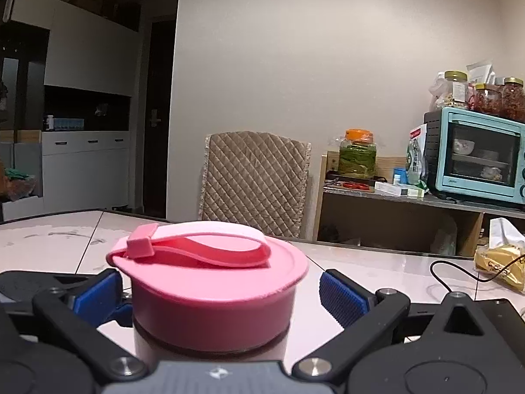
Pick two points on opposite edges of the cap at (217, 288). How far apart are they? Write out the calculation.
True size: about 6.1 cm
Edges: (131, 292), (297, 286)
Size in pixels = sqrt((297 - 131)^2 + (292 - 286)^2) = 166 px
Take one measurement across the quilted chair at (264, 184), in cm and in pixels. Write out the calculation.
True size: about 40.6 cm
Edges: (202, 177), (306, 189)
Size in pixels = sqrt((306 - 202)^2 + (189 - 177)^2) = 105 px
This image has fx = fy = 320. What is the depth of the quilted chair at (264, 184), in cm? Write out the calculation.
Depth = focal length * true size / size in pixels = 320 * 40.6 / 105 = 123.7 cm
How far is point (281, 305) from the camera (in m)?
0.108
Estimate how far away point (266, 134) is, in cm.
121.1
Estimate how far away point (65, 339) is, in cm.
6.8
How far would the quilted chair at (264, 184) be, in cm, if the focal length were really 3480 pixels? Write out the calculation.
Depth = focal length * true size / size in pixels = 3480 * 40.6 / 105 = 1345.6 cm
